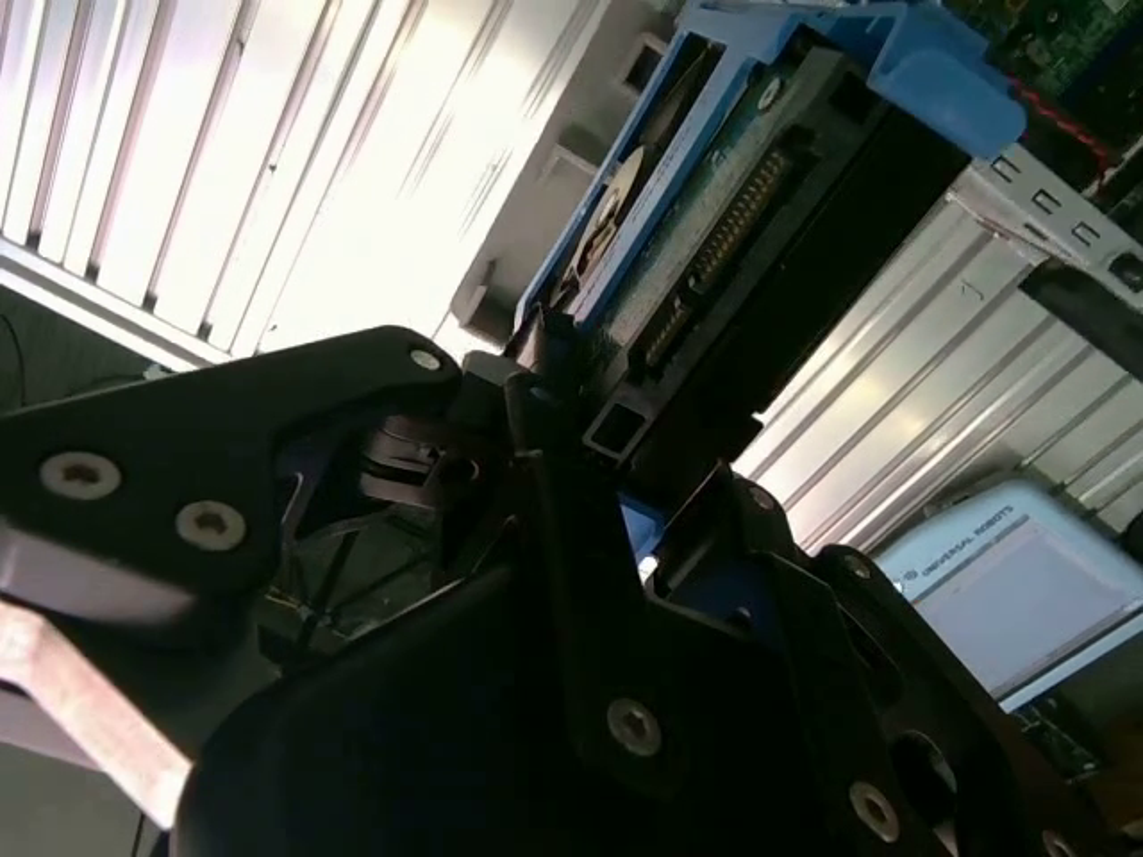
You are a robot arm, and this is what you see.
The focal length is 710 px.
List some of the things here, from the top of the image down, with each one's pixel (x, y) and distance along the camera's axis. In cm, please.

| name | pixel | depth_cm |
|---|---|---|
| red wire | [1029, 95] | 24.8 |
| green circuit board | [742, 140] | 11.1 |
| silver metal bracket | [1013, 195] | 26.0 |

